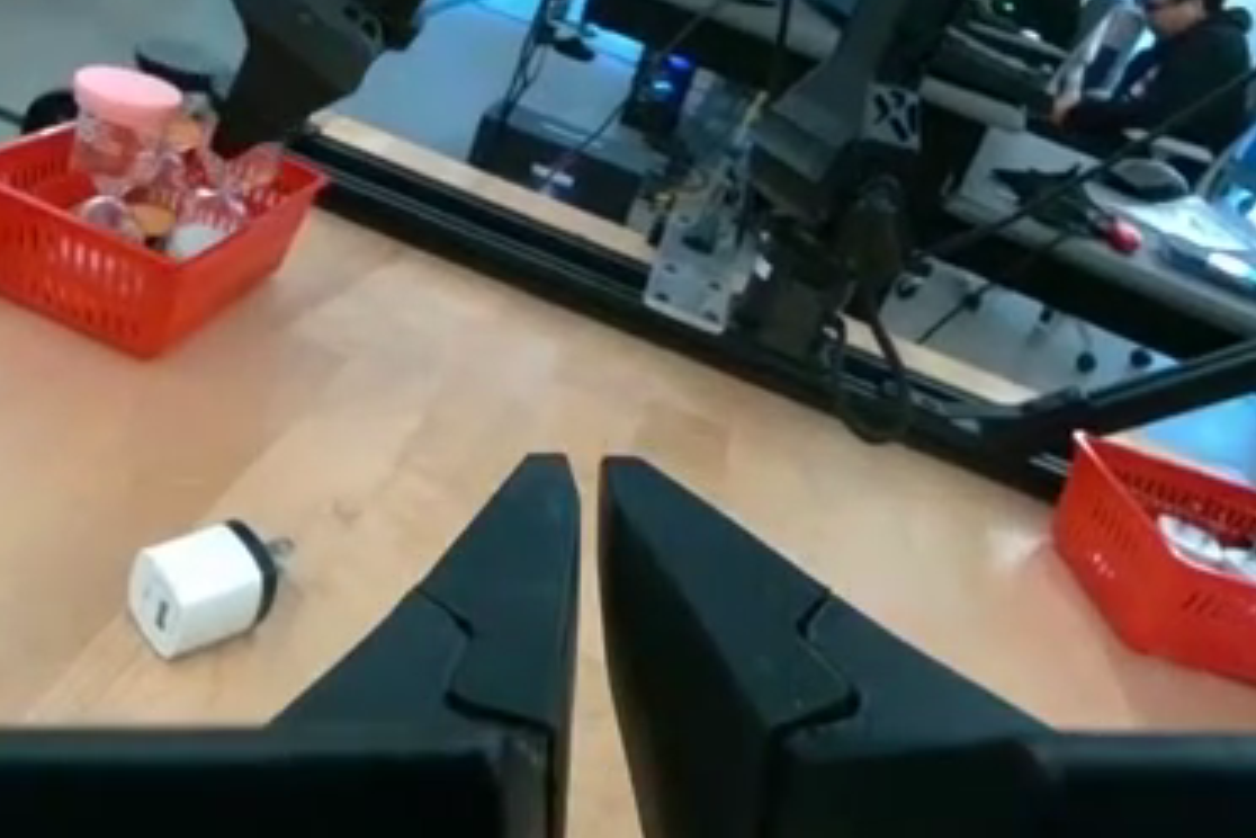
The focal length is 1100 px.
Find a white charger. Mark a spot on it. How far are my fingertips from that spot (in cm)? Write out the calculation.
Where the fingertips would meet: pixel (583, 494), depth ~ 11.0 cm
White charger: pixel (207, 576), depth ~ 32.5 cm
Ahead = object depth - fingertip depth = 32.5 - 11.0 = 21.5 cm
Right of the fingertips ~ -9.2 cm
Down from the fingertips ~ 6.2 cm
Total distance = sqrt(ahead**2 + right**2 + down**2) = sqrt(21.5**2 + (-9.2)**2 + 6.2**2) = 24.2 cm
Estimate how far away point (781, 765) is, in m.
0.059
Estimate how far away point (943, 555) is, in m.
0.528
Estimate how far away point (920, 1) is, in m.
0.566
